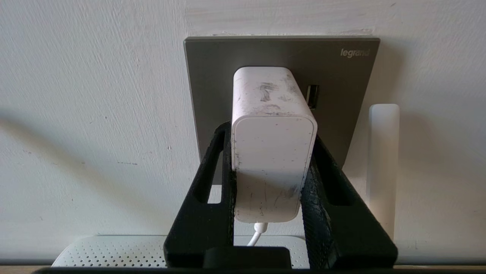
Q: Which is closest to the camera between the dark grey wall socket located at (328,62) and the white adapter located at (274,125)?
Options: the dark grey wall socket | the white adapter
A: the white adapter
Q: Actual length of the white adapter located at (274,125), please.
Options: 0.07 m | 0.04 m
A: 0.07 m
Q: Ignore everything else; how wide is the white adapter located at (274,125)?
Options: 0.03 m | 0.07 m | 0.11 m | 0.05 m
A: 0.03 m
